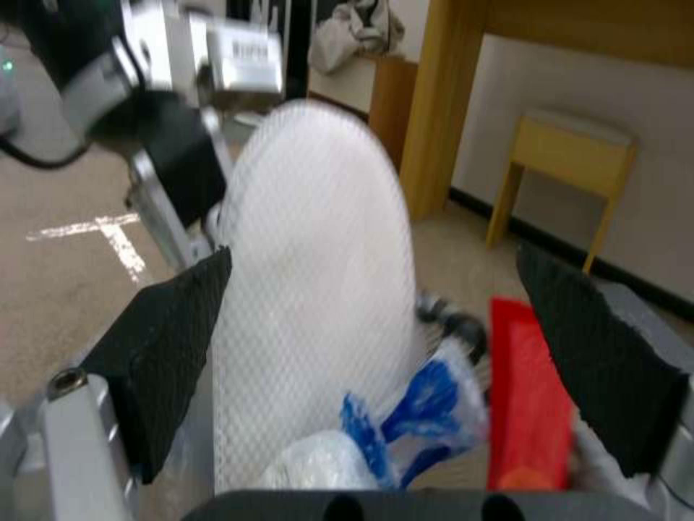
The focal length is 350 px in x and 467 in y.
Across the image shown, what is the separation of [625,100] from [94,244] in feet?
5.64

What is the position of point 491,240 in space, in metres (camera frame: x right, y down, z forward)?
(0.549, -0.056, 1.338)

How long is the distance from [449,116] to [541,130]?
33.2cm

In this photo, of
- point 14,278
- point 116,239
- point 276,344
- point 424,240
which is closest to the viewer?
point 276,344

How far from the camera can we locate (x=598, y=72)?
1233 millimetres

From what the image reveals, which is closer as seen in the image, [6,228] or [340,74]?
[6,228]

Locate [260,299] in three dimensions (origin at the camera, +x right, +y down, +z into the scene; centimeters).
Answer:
(-4.2, 1.4, 17.3)

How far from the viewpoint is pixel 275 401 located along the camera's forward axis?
0.574ft

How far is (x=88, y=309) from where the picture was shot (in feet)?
2.56

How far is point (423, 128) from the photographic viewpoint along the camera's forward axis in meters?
1.27

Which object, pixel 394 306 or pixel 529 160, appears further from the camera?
pixel 529 160

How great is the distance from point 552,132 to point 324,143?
3.972 ft

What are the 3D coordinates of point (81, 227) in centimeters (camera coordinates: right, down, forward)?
(-78.6, -7.2, 103.5)

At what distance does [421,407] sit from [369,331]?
0.04 meters

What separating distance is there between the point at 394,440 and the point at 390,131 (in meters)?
1.35

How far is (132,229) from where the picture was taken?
1078 mm

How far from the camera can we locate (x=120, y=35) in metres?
0.15

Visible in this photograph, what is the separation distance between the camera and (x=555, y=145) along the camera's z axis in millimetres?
1154

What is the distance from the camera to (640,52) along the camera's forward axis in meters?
1.10

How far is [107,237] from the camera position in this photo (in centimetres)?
101.7

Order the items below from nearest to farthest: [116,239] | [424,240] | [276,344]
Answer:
[276,344] < [116,239] < [424,240]

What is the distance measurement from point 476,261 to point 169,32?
46.76 inches

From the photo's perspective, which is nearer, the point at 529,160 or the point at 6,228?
the point at 6,228
